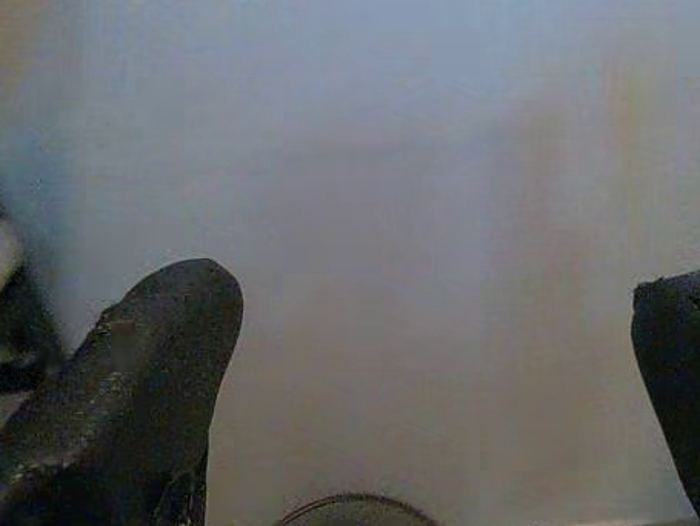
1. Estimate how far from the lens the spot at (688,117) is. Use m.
I'd say 0.511 m.
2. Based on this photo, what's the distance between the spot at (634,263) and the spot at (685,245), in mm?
About 51 mm apart.
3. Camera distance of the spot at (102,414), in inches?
Roughly 2.5 in from the viewpoint.
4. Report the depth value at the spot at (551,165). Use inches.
Looks like 21.0 in.
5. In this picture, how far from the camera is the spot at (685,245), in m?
0.586 m or so.
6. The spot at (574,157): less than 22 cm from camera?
Nope.
